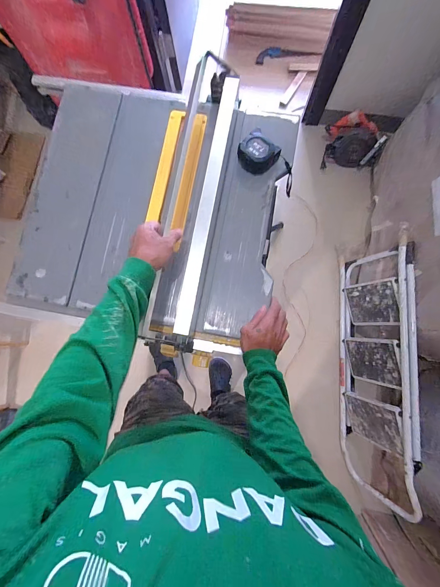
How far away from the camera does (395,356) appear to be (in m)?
1.108

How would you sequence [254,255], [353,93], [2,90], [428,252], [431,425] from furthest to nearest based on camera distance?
[2,90] > [353,93] > [431,425] > [428,252] > [254,255]

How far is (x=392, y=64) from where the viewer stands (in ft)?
3.789

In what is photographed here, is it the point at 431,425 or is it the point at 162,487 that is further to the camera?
the point at 431,425

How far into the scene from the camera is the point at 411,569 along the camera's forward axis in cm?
116.1

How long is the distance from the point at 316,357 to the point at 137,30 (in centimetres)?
172.2

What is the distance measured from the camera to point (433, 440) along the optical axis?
3.576ft

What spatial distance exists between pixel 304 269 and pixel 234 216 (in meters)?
0.997

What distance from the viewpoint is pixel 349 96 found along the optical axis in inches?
53.17

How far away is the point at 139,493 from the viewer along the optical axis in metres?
0.272

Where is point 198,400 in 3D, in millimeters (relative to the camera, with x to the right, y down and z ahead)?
(-112, 561, 1435)

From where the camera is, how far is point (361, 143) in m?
1.399

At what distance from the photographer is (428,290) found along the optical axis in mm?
1052

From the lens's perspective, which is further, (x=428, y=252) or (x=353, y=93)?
(x=353, y=93)

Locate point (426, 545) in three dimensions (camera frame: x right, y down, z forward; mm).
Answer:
(849, 1035, 1131)

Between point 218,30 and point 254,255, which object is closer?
point 254,255

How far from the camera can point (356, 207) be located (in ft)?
4.990

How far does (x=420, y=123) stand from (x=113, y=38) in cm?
128.3

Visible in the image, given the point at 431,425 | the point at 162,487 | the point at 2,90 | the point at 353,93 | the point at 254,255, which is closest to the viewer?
the point at 162,487

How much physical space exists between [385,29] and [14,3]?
145.8cm

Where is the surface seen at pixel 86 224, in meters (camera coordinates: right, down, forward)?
(-0.318, -0.165, 0.656)

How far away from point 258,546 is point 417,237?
1182 millimetres

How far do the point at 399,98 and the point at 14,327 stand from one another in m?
2.204
